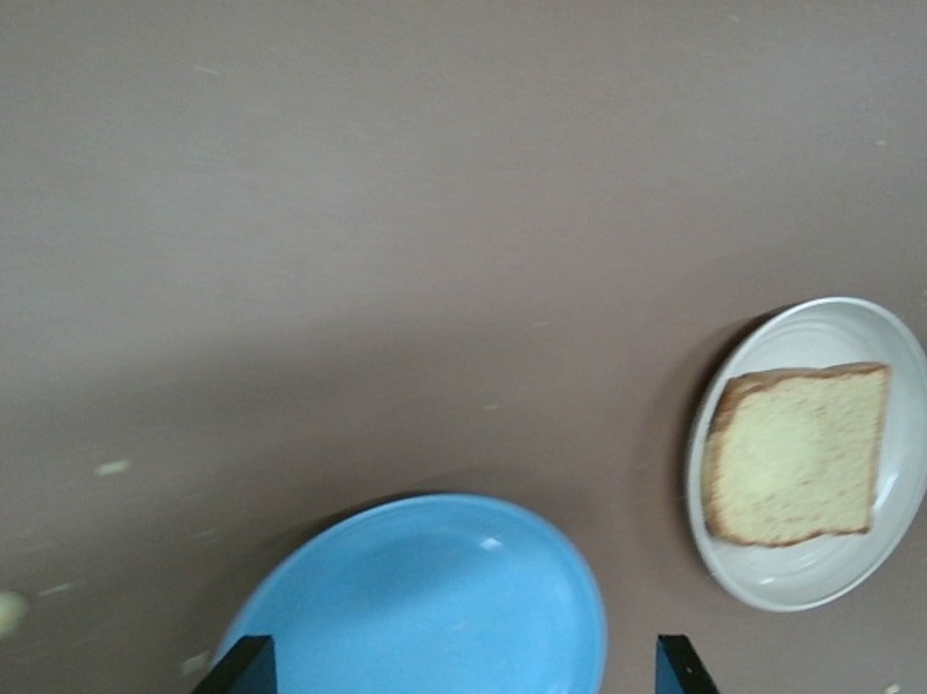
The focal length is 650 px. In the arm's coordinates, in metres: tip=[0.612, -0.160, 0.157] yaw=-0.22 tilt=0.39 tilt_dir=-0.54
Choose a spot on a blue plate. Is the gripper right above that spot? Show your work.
Blue plate: pixel (439, 630)
Spot straight below the gripper: (363, 467)
Gap right in the image ≈ 0.033 m
Gap up in the image ≈ -0.093 m
Image right, in the arm's axes = (cos(yaw), sin(yaw)) = (cos(-0.22), sin(-0.22)) = (0.976, -0.218)
Image up, in the arm's axes = (-sin(yaw), cos(yaw)) = (0.218, 0.976)
Move = gap right × image right + gap up × image up = 0.033 × (0.976, -0.218) + (-0.093) × (0.218, 0.976) = (0.012, -0.098) m
New position = tip + move = (0.612, -0.160) + (0.012, -0.098) = (0.624, -0.258) m
Length of the move = √(0.012² + (-0.098)²) = 0.099 m
Lined up (within 0.02 m)? 0.099 ≥ 0.02, so no
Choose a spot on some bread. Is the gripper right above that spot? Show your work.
Bread: pixel (793, 444)
Spot straight below the gripper: (363, 467)
Gap right in the image ≈ 0.257 m
Gap up in the image ≈ -0.012 m (measured in the arm's xy plane; from this camera angle, the point appears above the landing spot)
Image right, in the arm's axes = (cos(yaw), sin(yaw)) = (cos(-0.22), sin(-0.22)) = (0.976, -0.218)
Image up, in the arm's axes = (-sin(yaw), cos(yaw)) = (0.218, 0.976)
Move = gap right × image right + gap up × image up = 0.257 × (0.976, -0.218) + (-0.012) × (0.218, 0.976) = (0.248, -0.068) m
New position = tip + move = (0.612, -0.160) + (0.248, -0.068) = (0.860, -0.228) m
Length of the move = √(0.248² + (-0.068)²) = 0.257 m
Lined up (within 0.02 m)? 0.257 ≥ 0.02, so no
